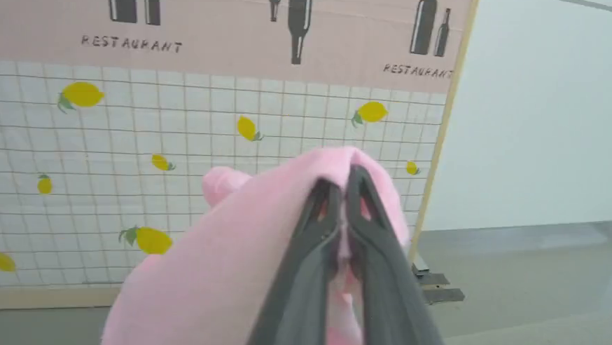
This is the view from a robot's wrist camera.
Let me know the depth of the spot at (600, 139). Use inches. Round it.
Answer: 45 in.
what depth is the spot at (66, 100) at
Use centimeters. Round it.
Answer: 67 cm.
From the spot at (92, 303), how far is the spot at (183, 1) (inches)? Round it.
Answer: 30 in.
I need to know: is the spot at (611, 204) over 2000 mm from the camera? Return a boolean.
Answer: False
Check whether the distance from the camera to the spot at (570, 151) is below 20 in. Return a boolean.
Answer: False
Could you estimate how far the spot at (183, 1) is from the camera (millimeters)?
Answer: 625 mm.
